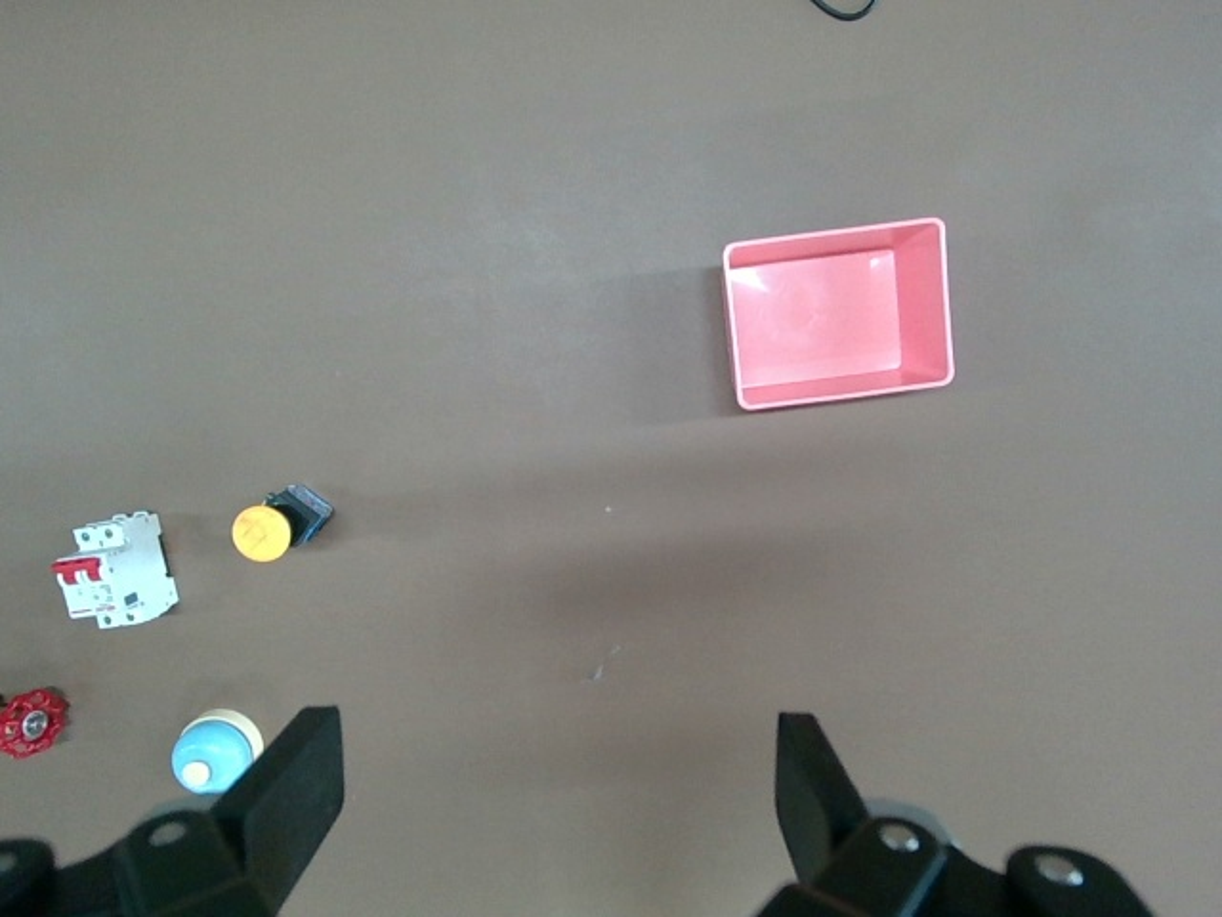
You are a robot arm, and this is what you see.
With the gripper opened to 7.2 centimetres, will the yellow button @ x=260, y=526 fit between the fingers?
yep
